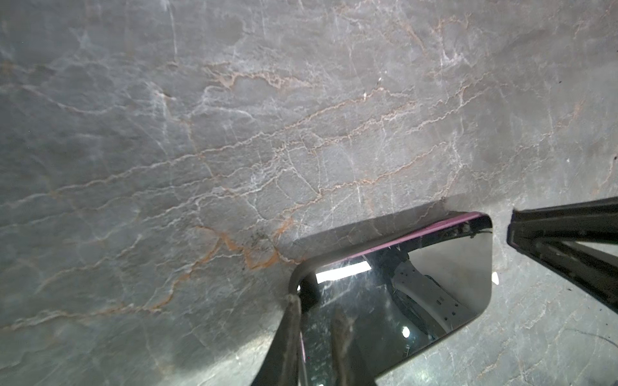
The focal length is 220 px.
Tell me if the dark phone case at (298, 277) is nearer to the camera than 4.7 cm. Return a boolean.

false

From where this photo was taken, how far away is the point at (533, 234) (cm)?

13.0 cm

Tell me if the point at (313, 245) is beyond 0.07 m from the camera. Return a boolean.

true

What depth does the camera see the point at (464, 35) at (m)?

0.165 m

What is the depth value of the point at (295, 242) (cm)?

11.5 cm

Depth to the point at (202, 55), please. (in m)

0.097 m

